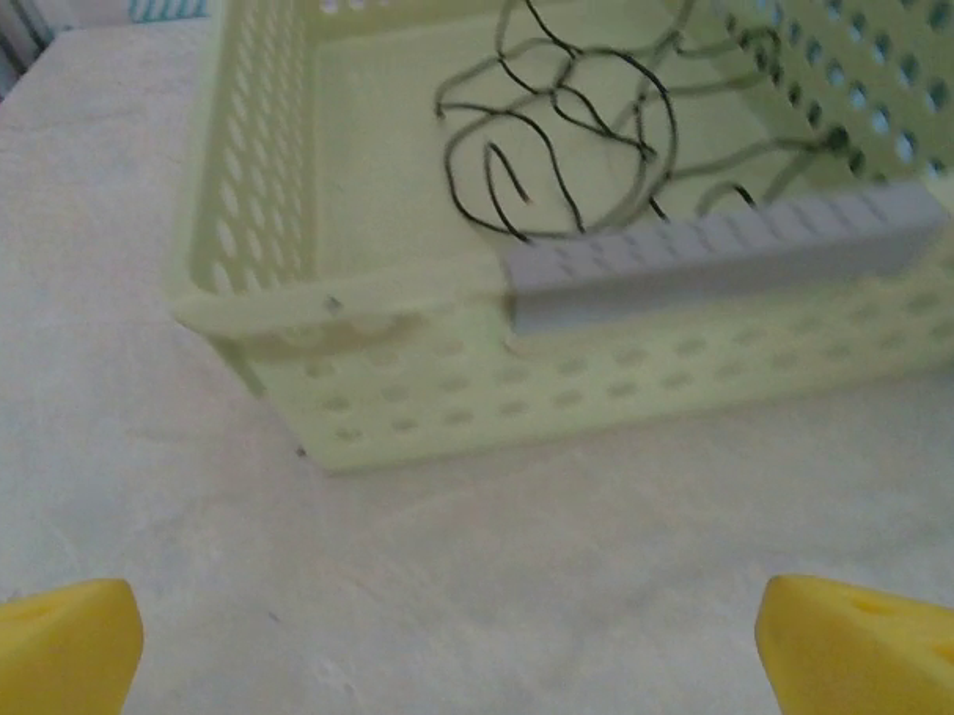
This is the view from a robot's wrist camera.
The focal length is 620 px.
the grey strip distance from fingertips:
3in
